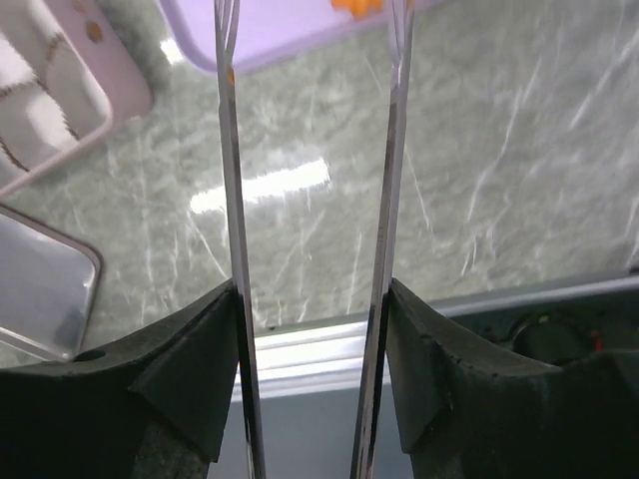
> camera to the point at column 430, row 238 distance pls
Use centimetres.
35.2 centimetres
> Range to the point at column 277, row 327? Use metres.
0.421 metres
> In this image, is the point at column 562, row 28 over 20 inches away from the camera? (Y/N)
N
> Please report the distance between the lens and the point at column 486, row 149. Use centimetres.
31.1 centimetres
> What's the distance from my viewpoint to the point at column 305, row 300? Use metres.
0.400 metres
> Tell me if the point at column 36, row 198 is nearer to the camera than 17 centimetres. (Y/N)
N
